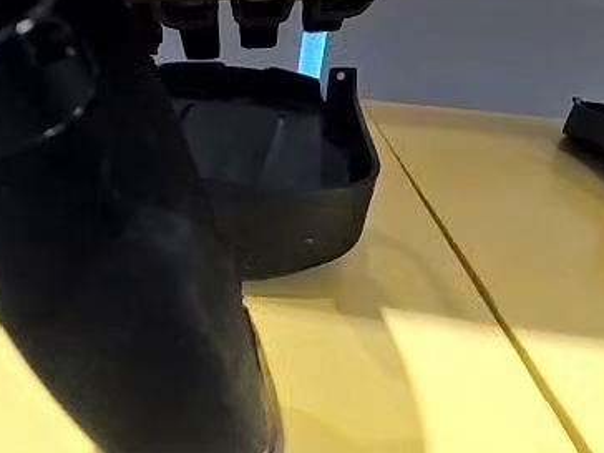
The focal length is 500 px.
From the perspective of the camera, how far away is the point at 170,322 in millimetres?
65

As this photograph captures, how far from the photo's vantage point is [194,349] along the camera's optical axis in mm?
70

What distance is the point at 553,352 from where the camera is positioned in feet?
0.595

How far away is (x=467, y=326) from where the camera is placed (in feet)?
0.592

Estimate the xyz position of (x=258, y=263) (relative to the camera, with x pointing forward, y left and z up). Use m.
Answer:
(0.172, 0.016, -0.012)

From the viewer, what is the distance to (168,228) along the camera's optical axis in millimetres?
60

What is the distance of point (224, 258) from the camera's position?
74mm

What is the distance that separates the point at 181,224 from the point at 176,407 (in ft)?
0.094

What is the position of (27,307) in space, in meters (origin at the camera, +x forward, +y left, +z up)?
(0.056, 0.033, -0.010)

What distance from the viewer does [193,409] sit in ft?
0.247

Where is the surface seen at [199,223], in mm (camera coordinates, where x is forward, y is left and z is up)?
(66, 14, 1)

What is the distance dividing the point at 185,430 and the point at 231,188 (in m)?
0.090

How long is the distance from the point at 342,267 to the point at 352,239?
0.012 meters

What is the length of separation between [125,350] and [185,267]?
1.3 centimetres

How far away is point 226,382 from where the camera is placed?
7.8cm

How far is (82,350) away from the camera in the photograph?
6.2cm

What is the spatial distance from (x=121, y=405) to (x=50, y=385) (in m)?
0.010
